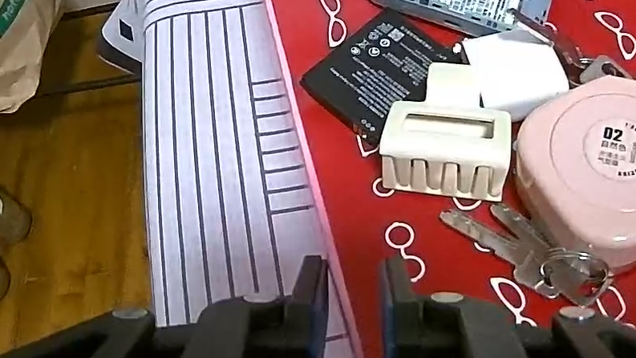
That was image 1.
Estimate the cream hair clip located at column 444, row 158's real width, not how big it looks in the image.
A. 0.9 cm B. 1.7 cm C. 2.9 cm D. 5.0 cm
D.
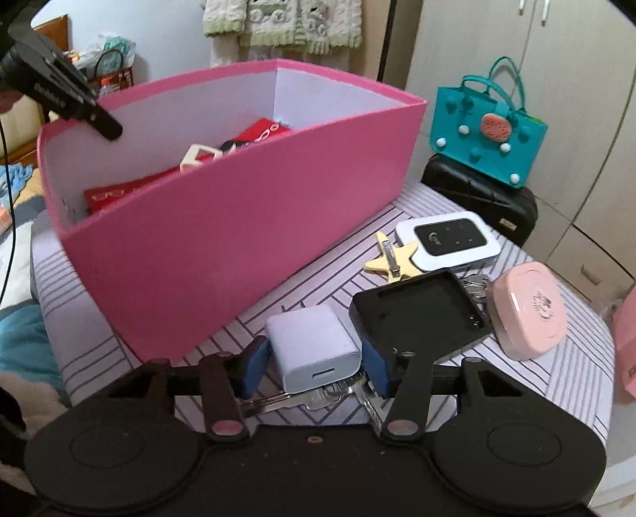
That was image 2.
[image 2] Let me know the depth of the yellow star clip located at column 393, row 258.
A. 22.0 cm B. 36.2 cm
A.
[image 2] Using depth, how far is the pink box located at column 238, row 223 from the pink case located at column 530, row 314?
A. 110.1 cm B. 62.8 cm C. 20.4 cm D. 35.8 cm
C.
